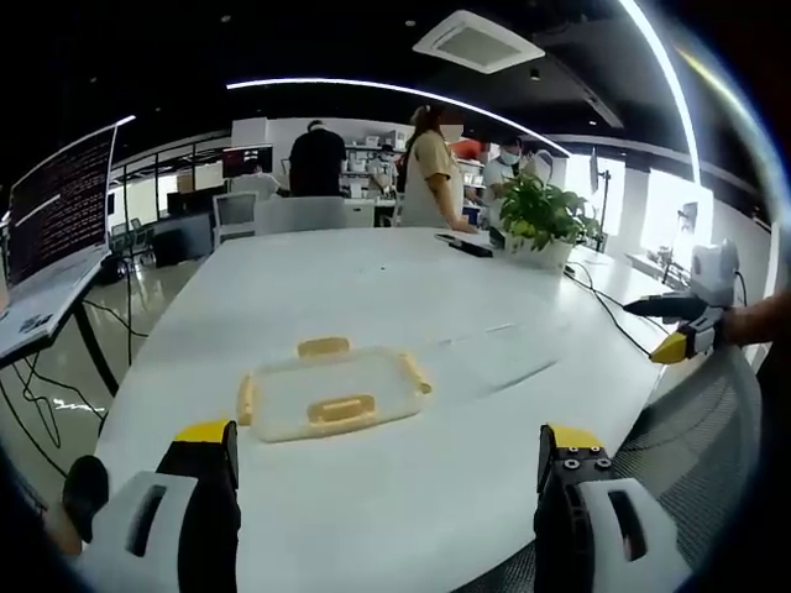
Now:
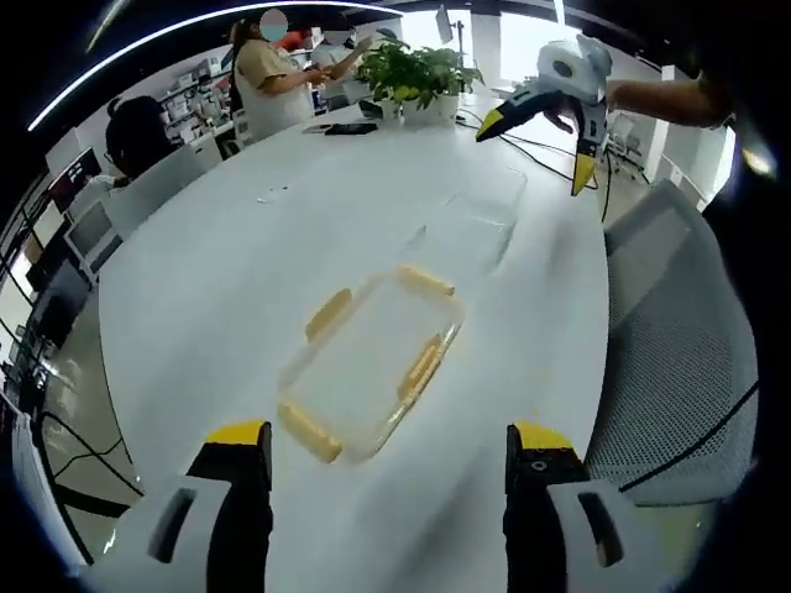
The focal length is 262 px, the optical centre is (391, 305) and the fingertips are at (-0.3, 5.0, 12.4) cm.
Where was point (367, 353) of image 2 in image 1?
[325, 388]
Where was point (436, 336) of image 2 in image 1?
[368, 397]
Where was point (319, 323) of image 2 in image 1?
[312, 348]
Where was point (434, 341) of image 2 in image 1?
[362, 398]
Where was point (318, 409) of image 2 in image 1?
[265, 394]
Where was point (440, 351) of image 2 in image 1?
[371, 417]
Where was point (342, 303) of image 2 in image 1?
[337, 347]
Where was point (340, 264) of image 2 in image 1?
[370, 331]
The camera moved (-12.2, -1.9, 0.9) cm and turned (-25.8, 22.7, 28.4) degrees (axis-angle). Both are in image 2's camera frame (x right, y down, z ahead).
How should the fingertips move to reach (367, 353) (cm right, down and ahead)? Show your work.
Match in image 1: (325, 388)
Lens distortion: small
With the camera's turn undone = (325, 388) rotated by (25.8, -22.7, -28.4) degrees = (234, 325)
Disparity in x = 234 - 367 = -133 px
Pixels from centre = 234 - 391 = -157 px
Depth = (focal length · move right - pixels from centre · move ahead) / disparity = (262 · (-12.2) - (-157) · 0.9) / (-133) = (-3196.4 - (-141.3)) / (-133) = -3055.1 / (-133) = 23.0 cm
Right of the camera = (x - centre x) · depth / focal length = (367 - 391) · 23.0 / 262 = -2.1 cm
Down from the camera = (y - centre y) · depth / focal length = (353 - 305) · 23.0 / 262 = 4.2 cm
Offset = (right, down, depth) - fingertips = (-2.1, 4.2, 23.0) - (-0.3, 5.0, 12.4) = (-1.8, -0.8, 10.6) cm
Between the fingers? no
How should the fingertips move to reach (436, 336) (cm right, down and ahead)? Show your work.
Match in image 1: (368, 397)
Lens distortion: small
With the camera's turn undone = (368, 397) rotated by (25.8, -22.7, -28.4) degrees = (282, 308)
Disparity in x = 282 - 436 = -154 px
Pixels from centre = 282 - 391 = -109 px
Depth = (focal length · move right - pixels from centre · move ahead) / disparity = (262 · (-12.2) - (-109) · 0.9) / (-154) = (-3196.4 - (-98.1)) / (-154) = -3098.3 / (-154) = 20.1 cm
Right of the camera = (x - centre x) · depth / focal length = (436 - 391) · 20.1 / 262 = 3.5 cm
Down from the camera = (y - centre y) · depth / focal length = (336 - 305) · 20.1 / 262 = 2.4 cm
Offset = (right, down, depth) - fingertips = (3.5, 2.4, 20.1) - (-0.3, 5.0, 12.4) = (3.8, -2.6, 7.7) cm
Between the fingers? no
